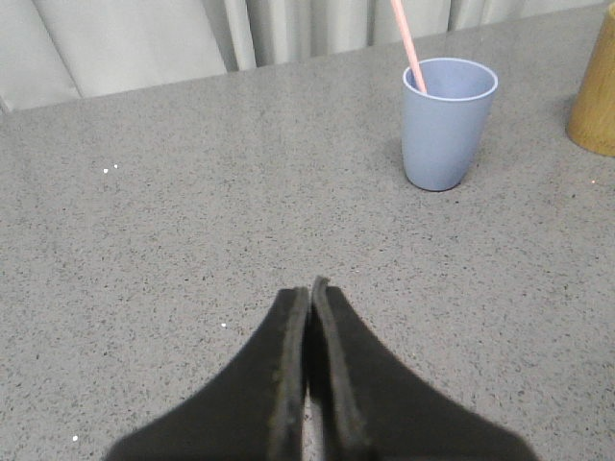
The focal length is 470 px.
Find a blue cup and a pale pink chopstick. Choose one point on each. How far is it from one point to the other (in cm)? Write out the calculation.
Blue cup: pixel (445, 119), depth ≈ 38.8 cm
Pale pink chopstick: pixel (410, 58), depth ≈ 41.5 cm
Difference in the image plane ≈ 6.3 cm
Depth difference = 41.5 - 38.8 = 2.7 cm
Total distance = sqrt(difference in the image plane^2 + depth difference^2) = sqrt(6.3^2 + 2.7^2) = 6.9 cm
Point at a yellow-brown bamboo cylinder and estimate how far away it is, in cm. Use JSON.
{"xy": [590, 130], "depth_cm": 48.1}
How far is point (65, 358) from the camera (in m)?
0.338
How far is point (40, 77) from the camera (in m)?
0.595
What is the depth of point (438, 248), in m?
0.401
